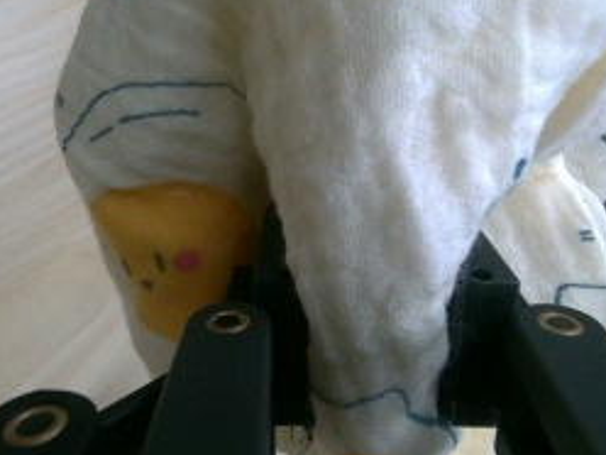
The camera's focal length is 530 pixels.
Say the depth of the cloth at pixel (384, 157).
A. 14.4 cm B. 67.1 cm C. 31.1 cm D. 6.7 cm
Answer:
D
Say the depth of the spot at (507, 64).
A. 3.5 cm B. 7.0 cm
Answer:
B
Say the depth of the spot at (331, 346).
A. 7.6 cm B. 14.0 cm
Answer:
A
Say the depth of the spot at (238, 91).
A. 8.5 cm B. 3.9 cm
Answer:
A
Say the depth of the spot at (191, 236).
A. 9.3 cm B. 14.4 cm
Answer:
A
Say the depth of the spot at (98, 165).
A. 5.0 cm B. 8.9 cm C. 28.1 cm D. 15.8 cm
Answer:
B
